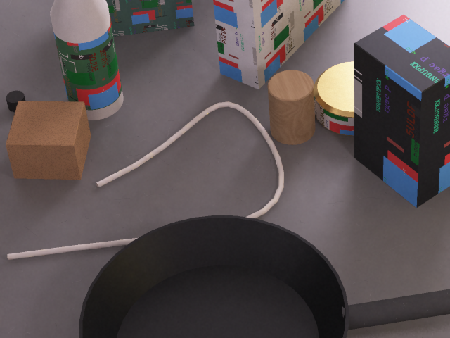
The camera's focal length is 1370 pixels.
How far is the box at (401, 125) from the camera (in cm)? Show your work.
True span ≈ 17.8 cm
Endpoints: (401, 15), (401, 195)
Span in the image = 195 - 15 = 180 px
Depth = focal length · true span / span in the image = 1370 · 17.8 / 180 = 135.5 cm
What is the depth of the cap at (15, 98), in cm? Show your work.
True span ≈ 2.2 cm
Endpoints: (8, 106), (22, 92)
Span in the image = √((22 - 8)² + (106 - 92)²) = 20 px
Depth = focal length · true span / span in the image = 1370 · 2.2 / 20 = 150.7 cm
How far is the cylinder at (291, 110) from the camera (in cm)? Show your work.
True span ≈ 7.7 cm
Endpoints: (290, 70), (292, 144)
Span in the image = √((292 - 290)² + (144 - 70)²) = 74 px
Depth = focal length · true span / span in the image = 1370 · 7.7 / 74 = 142.6 cm
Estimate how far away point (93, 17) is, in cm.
138.1
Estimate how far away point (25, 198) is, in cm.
139.6
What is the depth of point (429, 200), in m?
1.356
